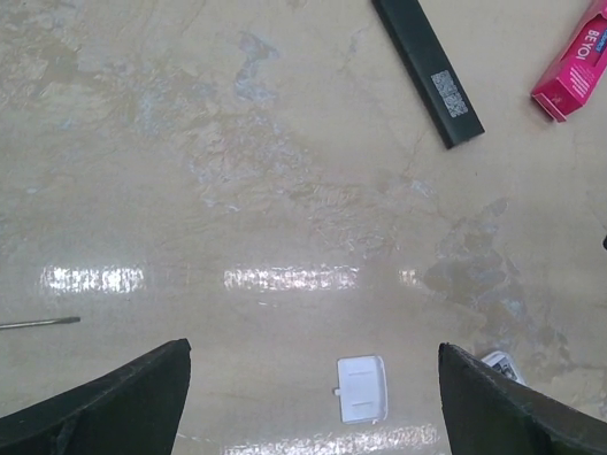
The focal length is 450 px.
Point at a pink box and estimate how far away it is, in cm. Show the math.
Location: (568, 81)
Opposite edges: (569, 39), (606, 64)
Span in the image = √((606 − 569)² + (64 − 39)²) = 45 px
Real span ≈ 4.3 cm
Distance = focal length × real span / span in the image = 450 × 4.3 / 45 = 43.0 cm
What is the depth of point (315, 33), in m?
0.37
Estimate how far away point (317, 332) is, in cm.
34.0
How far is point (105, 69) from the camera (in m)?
0.32
